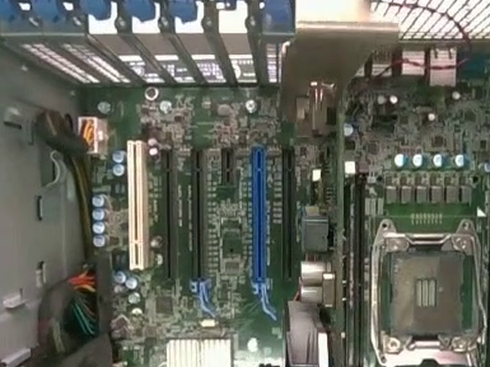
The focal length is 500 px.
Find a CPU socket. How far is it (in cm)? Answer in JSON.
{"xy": [429, 315], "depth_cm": 34.9}
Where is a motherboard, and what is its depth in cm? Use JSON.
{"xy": [219, 200], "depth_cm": 34.5}
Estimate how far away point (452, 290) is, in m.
0.349
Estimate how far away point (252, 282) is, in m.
0.340
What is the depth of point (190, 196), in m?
0.344
